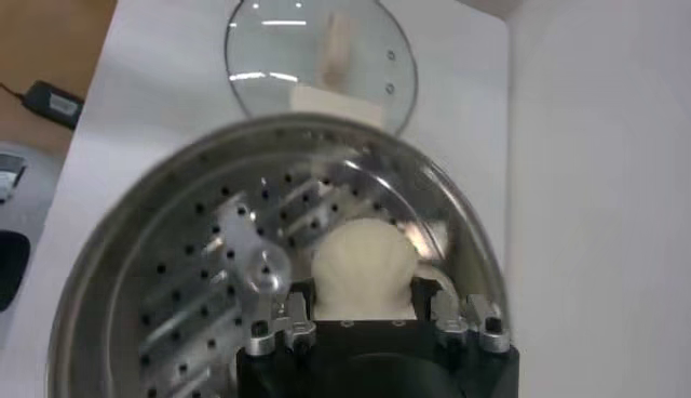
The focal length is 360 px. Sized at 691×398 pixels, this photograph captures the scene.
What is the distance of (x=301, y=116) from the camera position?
25.1cm

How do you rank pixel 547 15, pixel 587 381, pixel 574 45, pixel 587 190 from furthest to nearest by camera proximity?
pixel 547 15, pixel 574 45, pixel 587 190, pixel 587 381

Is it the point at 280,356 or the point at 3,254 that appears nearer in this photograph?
the point at 280,356

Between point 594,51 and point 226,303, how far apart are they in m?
0.555

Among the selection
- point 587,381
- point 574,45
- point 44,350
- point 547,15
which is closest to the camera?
point 44,350

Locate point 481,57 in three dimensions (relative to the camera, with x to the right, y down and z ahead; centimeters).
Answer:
(22.9, -25.4, 60.9)

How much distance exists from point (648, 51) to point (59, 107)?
1314 millimetres

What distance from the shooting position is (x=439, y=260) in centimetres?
31.7

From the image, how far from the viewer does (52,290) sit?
371 mm

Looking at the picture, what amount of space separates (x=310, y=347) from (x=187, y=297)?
0.167 meters

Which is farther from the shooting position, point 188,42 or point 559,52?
point 559,52

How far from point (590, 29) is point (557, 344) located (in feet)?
1.408

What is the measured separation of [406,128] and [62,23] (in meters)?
1.163

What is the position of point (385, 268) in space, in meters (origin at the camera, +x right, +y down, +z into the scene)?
(0.022, 0.037, 0.211)

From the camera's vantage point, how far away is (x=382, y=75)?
53.9 centimetres

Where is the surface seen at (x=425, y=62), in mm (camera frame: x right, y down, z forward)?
(125, -231, 571)

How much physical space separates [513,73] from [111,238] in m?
0.650

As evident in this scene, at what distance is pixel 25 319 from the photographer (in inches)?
14.15

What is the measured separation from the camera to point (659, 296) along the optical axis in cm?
35.4

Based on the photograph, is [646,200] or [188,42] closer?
[646,200]

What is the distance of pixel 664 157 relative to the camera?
37.2cm

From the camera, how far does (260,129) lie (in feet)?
0.802

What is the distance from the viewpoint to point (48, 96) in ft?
3.268
